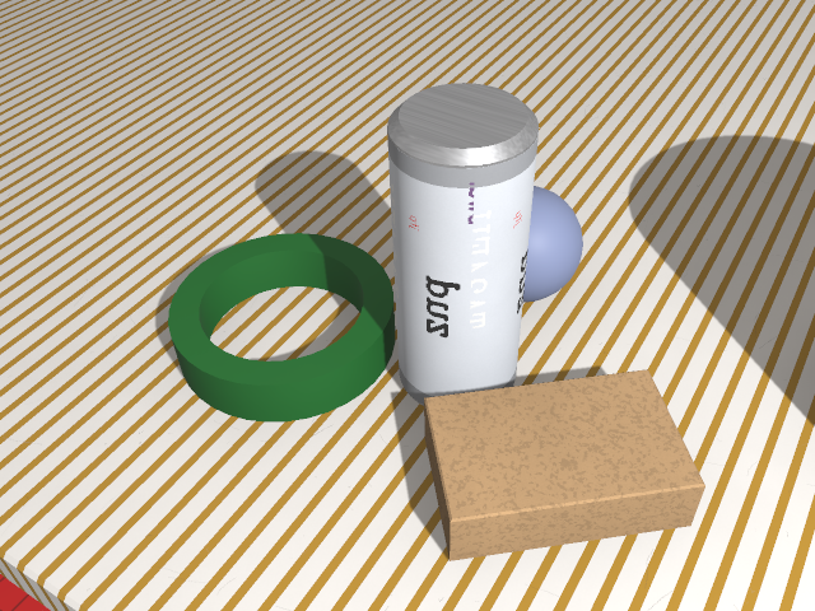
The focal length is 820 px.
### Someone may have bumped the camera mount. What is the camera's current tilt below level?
43°

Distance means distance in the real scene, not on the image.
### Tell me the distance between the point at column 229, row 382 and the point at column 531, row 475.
13.1 cm

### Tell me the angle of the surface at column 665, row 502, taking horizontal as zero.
90°

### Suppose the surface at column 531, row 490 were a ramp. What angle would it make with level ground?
0°

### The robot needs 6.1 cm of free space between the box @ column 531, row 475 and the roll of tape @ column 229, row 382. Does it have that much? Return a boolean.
false

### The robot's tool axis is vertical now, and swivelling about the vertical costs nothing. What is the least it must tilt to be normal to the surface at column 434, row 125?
0°

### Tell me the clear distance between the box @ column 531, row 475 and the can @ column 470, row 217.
0.7 cm

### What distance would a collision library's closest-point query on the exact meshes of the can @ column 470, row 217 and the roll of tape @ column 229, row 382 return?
0.6 cm

